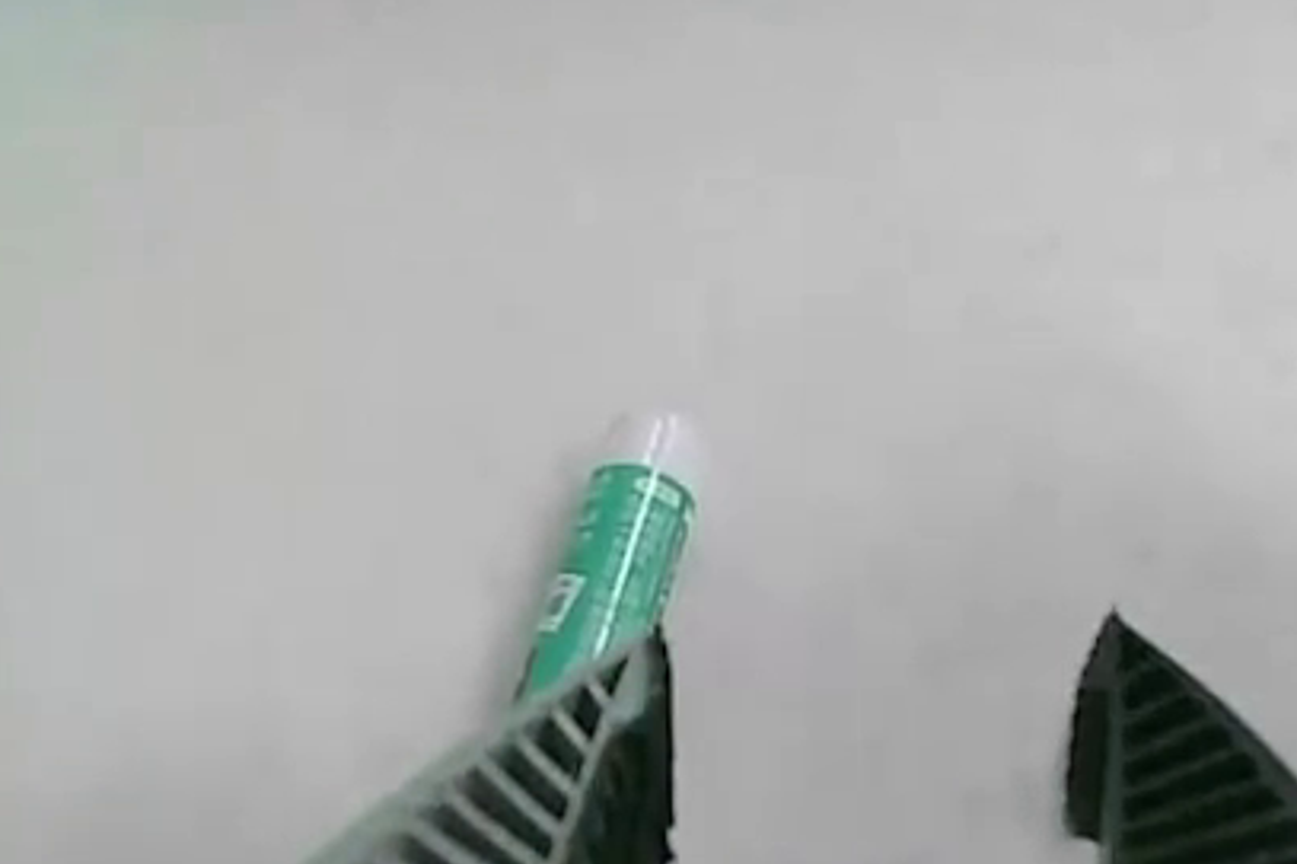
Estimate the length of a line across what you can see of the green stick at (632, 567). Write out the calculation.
True span ~ 1.9 cm
Endpoints: (566, 544), (674, 583)
Span in pixels = sqrt((674 - 566)**2 + (583 - 544)**2) = 115 px
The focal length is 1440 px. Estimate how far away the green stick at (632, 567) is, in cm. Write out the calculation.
Distance from the camera = focal length * true span / span in pixels = 1440 * 1.9 / 115 = 23.8 cm
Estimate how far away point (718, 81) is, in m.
0.33
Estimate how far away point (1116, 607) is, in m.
0.25
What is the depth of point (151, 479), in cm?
27.1
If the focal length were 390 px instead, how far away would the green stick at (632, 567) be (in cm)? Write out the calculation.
Distance from the camera = focal length * true span / span in pixels = 390 * 1.9 / 115 = 6.4 cm
